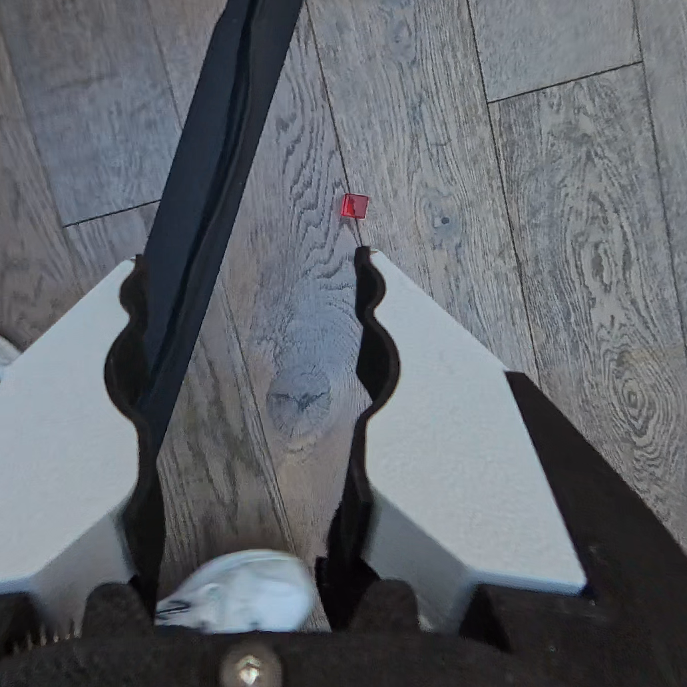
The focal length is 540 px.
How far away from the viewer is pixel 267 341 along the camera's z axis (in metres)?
0.632

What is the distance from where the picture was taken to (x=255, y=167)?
0.584 m

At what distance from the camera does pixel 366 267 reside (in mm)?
125

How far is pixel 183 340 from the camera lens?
2.027ft

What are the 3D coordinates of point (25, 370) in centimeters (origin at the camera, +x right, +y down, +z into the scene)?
(-5.6, 0.4, 8.6)

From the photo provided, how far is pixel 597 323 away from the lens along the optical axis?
672 millimetres

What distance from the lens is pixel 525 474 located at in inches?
3.18

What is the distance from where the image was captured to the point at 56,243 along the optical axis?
57.5cm

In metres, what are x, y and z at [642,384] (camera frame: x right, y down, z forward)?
(0.337, 0.042, 0.695)

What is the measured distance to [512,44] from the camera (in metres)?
0.589

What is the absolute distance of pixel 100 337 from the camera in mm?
95

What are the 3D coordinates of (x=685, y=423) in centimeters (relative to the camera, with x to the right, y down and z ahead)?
(38.9, 8.7, 71.2)
